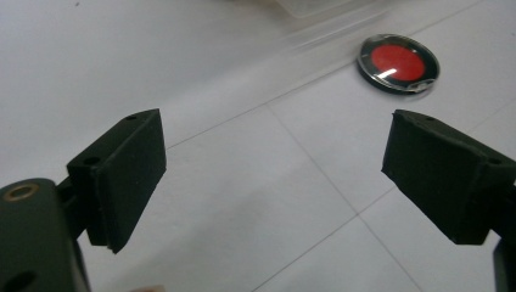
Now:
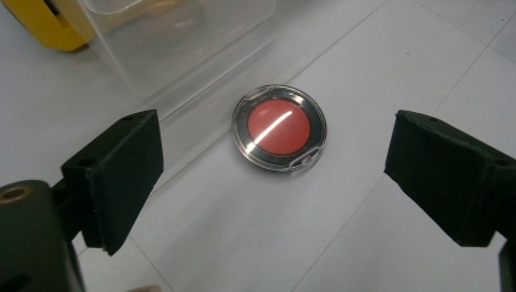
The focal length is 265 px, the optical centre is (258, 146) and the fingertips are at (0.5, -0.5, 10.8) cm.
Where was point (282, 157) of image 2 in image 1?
[401, 81]
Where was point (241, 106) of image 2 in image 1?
[366, 44]
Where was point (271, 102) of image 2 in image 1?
[392, 46]
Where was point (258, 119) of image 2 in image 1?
[380, 55]
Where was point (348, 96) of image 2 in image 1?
[456, 56]
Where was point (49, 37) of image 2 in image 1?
out of view
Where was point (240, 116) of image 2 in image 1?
[365, 50]
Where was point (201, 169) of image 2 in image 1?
[330, 82]
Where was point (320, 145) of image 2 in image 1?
[435, 78]
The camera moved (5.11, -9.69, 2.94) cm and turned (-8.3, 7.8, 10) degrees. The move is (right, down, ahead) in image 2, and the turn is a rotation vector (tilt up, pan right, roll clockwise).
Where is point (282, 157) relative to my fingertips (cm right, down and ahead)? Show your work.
In image 1: (401, 81)
Lens distortion: small
With the camera's turn undone = (401, 81) rotated by (8.3, -7.8, -10) degrees = (347, 23)
Shift in y = 23 - 157 = -134 px
Pixels from centre = 23 - 146 = -123 px
Depth = (focal length * move down - pixels from centre * move ahead) / shift = (265 * (-9.69) - (-123) * 2.94) / (-134) = (-2567.85 - (-361.62)) / (-134) = -2206.23 / (-134) = 16.5 cm
Right of the camera = (x - centre x) * depth / focal length = (282 - 258) * 16.5 / 265 = 1.5 cm
Down from the camera = (y - centre y) * depth / focal length = (157 - 146) * 16.5 / 265 = 0.7 cm
From the fingertips = (right, down, depth) - fingertips = (1.5, 0.7, 16.5) - (0.5, -0.5, 10.8) = (1.0, 1.2, 5.7) cm
Between the fingers? no
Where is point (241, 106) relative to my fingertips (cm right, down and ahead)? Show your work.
In image 1: (366, 44)
Lens distortion: small
With the camera's turn undone = (366, 44) rotated by (8.3, -7.8, -10) degrees = (309, -13)
Shift in y = -13 - 106 = -119 px
Pixels from centre = -13 - 146 = -159 px
Depth = (focal length * move down - pixels from centre * move ahead) / shift = (265 * (-9.69) - (-159) * 2.94) / (-119) = (-2567.85 - (-467.46)) / (-119) = -2100.39 / (-119) = 17.7 cm
Right of the camera = (x - centre x) * depth / focal length = (241 - 258) * 17.7 / 265 = -1.1 cm
Down from the camera = (y - centre y) * depth / focal length = (106 - 146) * 17.7 / 265 = -2.7 cm
From the fingertips = (right, down, depth) - fingertips = (-1.1, -2.7, 17.7) - (0.5, -0.5, 10.8) = (-1.6, -2.2, 6.9) cm
Between the fingers? no
